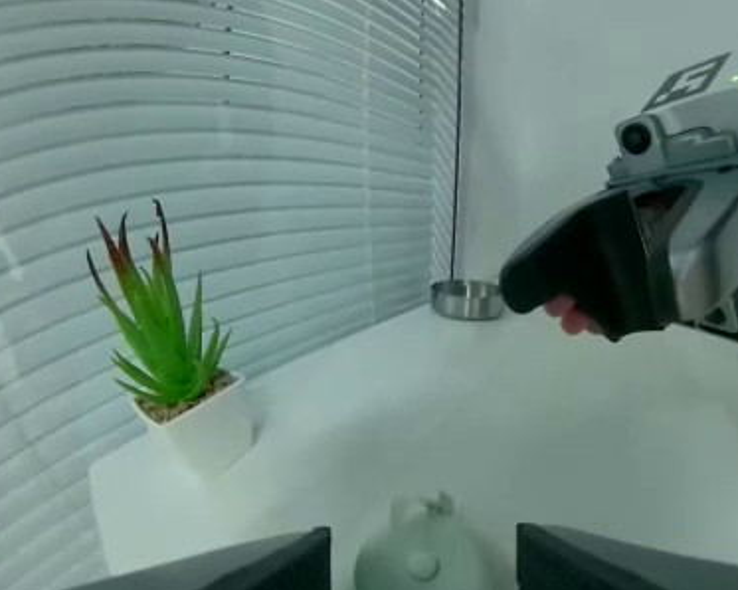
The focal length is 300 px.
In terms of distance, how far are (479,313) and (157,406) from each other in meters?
0.328

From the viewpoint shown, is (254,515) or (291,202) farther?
(291,202)

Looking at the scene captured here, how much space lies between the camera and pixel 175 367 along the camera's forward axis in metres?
0.139

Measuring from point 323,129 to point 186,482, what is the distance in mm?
324

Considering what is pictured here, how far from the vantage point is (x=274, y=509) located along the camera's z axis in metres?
0.131

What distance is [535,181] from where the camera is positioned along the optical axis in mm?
606

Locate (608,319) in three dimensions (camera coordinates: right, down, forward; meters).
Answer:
(0.129, 0.006, 0.132)

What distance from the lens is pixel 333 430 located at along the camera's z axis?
190 millimetres

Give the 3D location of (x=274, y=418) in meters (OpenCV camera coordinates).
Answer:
(-0.074, 0.089, 0.208)

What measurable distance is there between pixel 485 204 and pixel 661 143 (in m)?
0.416

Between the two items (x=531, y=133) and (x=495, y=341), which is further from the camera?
(x=531, y=133)

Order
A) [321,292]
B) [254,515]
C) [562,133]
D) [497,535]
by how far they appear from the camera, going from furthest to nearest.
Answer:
[562,133]
[321,292]
[254,515]
[497,535]

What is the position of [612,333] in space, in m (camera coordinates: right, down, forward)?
(0.133, 0.014, 0.132)

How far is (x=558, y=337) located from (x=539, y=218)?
417 mm

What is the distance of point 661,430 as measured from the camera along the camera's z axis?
136mm

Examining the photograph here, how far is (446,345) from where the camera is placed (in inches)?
11.72

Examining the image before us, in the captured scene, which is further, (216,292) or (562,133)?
(562,133)

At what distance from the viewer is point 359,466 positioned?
15.6 cm

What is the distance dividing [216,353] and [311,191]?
0.673ft

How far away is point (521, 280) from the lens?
126mm

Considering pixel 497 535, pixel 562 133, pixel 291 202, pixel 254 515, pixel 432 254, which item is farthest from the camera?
pixel 562 133

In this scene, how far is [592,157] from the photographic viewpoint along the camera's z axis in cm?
51.4

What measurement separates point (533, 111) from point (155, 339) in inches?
29.78
